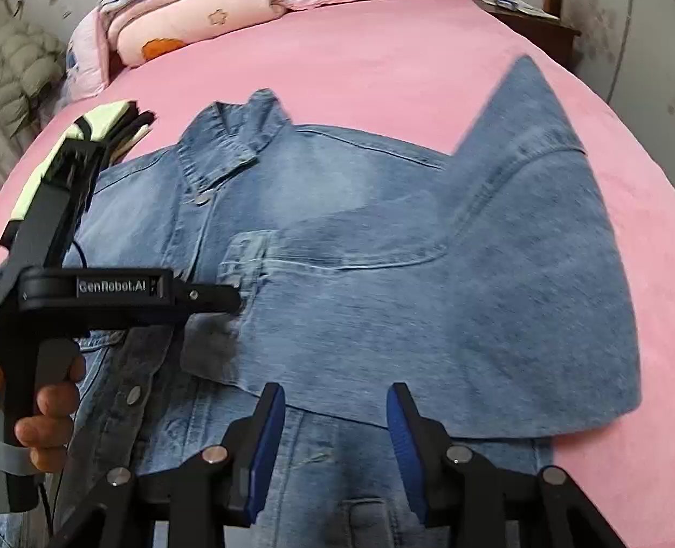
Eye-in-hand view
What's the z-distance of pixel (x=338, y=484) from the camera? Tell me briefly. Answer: The distance between the lens and pixel (x=338, y=484) is 153 millimetres.
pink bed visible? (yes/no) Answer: Yes.
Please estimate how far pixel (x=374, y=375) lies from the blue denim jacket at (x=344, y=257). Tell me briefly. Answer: Taking depth into account, pixel (x=374, y=375) and the blue denim jacket at (x=344, y=257) are 92 millimetres apart.
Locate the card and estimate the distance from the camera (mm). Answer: I don't see the card anywhere in the frame.
